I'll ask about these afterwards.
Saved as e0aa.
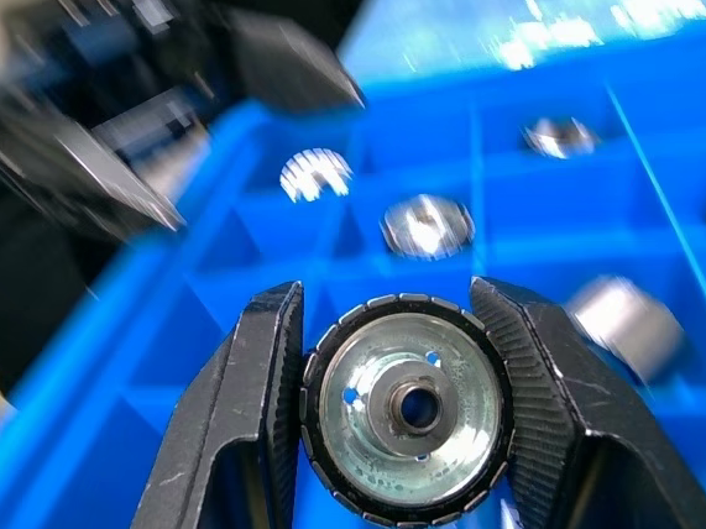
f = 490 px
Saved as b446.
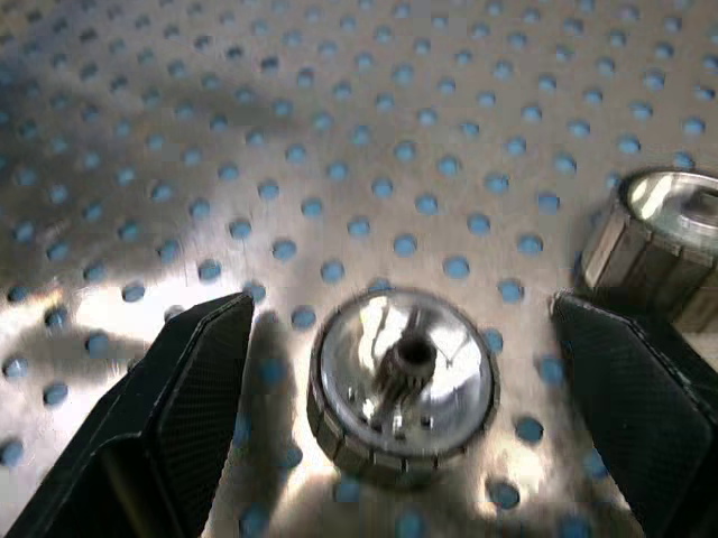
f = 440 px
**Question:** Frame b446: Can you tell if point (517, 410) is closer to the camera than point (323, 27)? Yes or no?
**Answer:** yes

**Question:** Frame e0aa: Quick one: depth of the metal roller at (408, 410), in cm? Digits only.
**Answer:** 7.7

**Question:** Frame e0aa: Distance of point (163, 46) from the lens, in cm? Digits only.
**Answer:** 14.2

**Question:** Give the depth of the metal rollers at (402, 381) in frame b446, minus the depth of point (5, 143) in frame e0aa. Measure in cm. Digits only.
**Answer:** -3.7

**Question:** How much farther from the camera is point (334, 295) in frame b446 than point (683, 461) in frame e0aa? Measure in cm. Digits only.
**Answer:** 5.6

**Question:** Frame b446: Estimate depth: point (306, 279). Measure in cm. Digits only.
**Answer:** 11.9

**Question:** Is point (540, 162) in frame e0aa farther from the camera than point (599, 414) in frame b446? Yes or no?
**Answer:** yes

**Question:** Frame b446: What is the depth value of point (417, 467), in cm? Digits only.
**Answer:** 8.3

